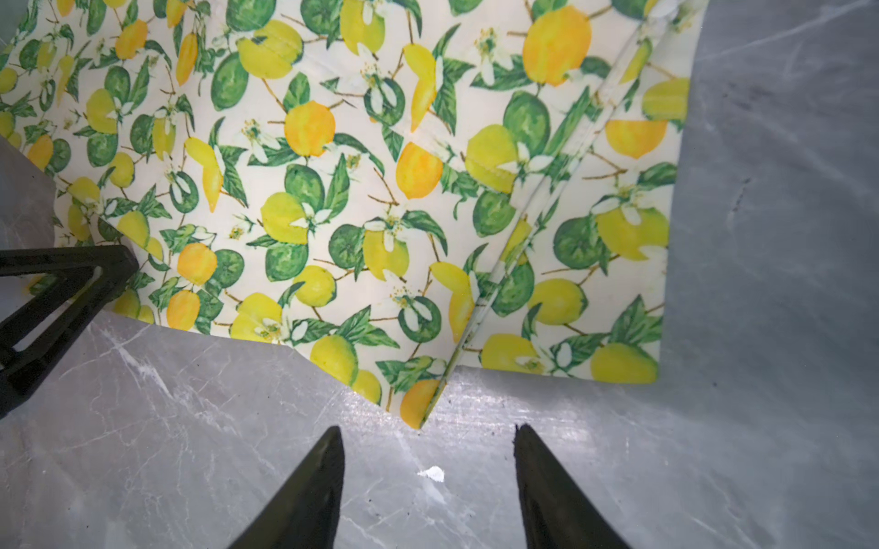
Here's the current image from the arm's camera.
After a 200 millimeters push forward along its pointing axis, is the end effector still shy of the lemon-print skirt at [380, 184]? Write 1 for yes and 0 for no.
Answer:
0
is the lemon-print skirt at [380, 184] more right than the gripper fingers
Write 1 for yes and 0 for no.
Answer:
0
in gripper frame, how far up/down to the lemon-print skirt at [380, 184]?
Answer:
up: 58 millimeters
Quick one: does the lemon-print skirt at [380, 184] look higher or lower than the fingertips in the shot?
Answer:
higher
